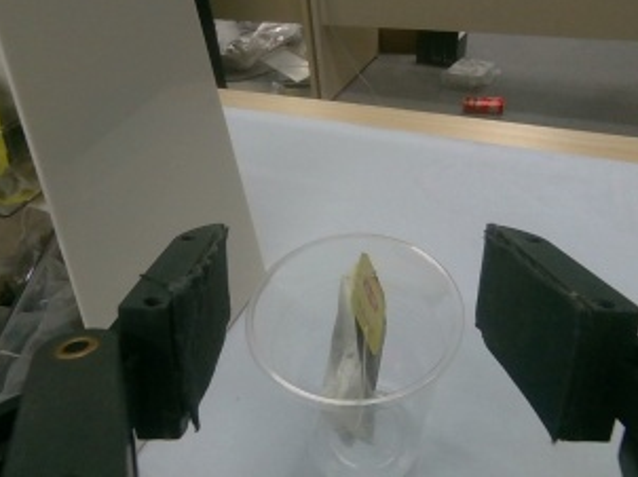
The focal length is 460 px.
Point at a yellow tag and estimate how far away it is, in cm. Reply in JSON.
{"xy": [366, 296], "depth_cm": 16.3}
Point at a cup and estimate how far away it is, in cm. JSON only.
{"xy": [364, 429], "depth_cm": 14.4}
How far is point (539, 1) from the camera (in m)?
1.279
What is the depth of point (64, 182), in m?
0.151
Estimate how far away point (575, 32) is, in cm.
129.5
